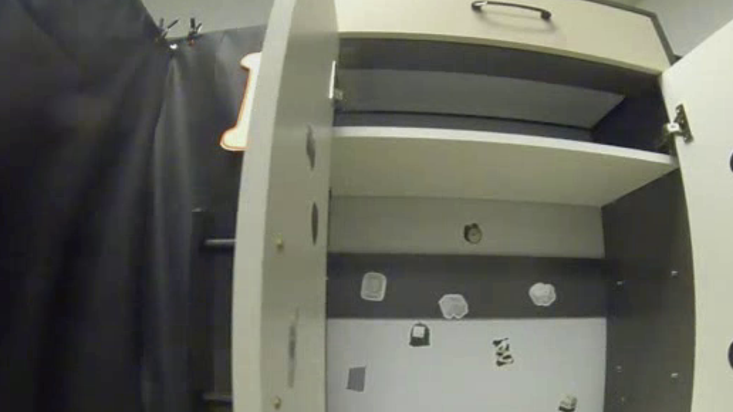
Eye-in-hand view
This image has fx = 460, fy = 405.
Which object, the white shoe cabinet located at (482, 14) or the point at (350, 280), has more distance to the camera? the point at (350, 280)
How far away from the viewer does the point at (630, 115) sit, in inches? about 25.8 in
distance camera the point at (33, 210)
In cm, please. about 64.8 cm
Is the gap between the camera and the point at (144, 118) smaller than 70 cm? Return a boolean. false
